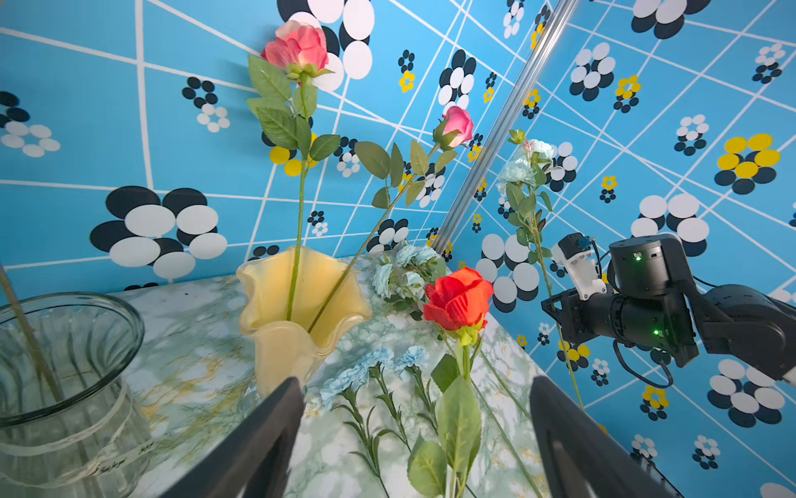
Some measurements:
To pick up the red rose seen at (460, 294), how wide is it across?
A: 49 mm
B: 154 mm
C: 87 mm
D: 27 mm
A
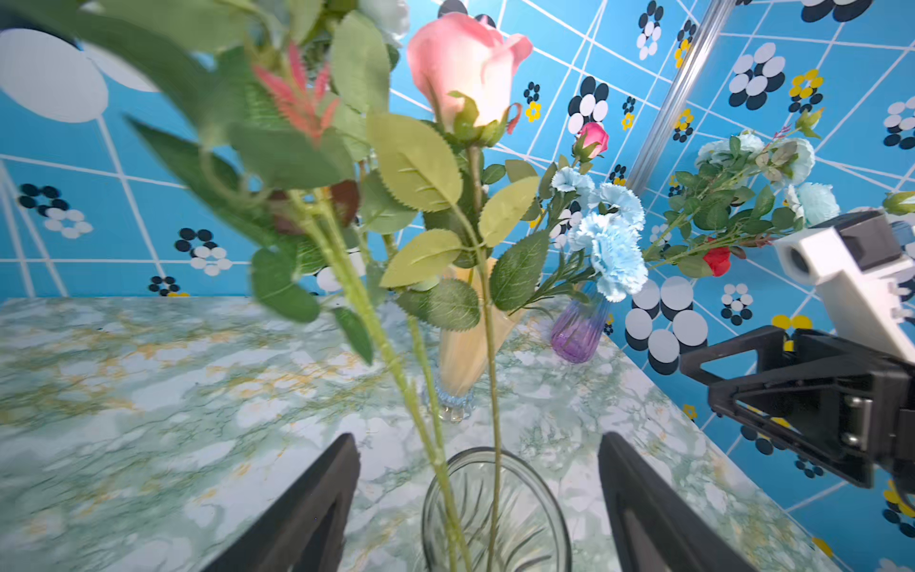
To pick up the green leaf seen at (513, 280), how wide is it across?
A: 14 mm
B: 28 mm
B
